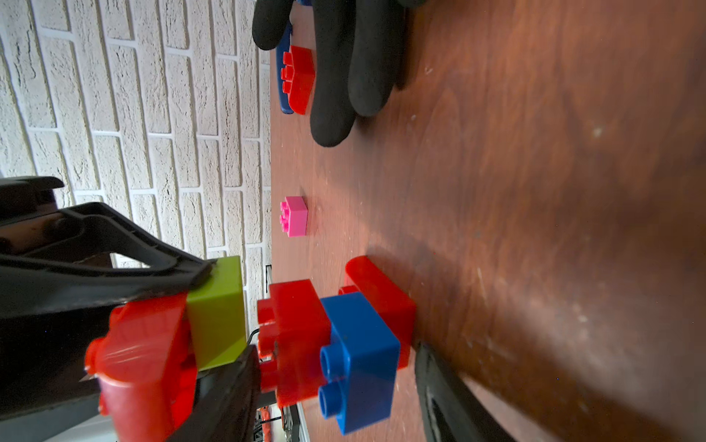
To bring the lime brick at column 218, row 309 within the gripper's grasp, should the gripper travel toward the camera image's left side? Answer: yes
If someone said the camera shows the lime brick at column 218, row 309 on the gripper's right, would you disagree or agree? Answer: disagree
